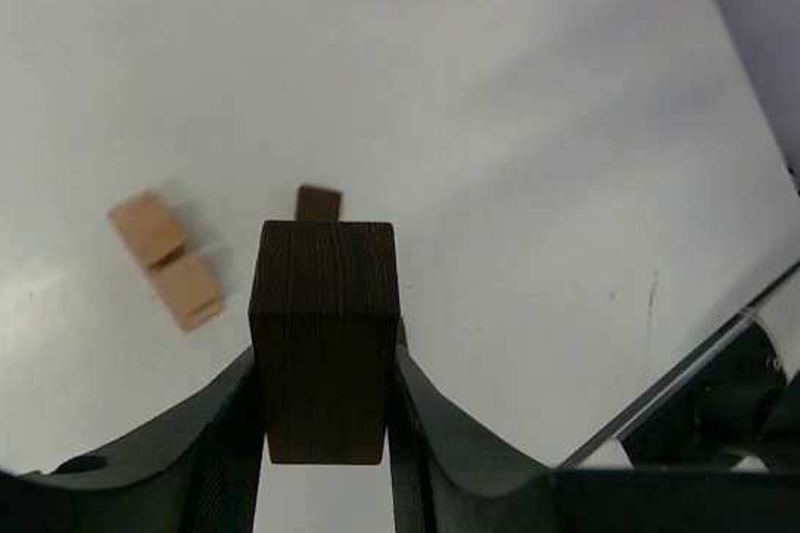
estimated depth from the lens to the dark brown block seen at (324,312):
0.110 m
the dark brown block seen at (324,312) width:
0.029 m
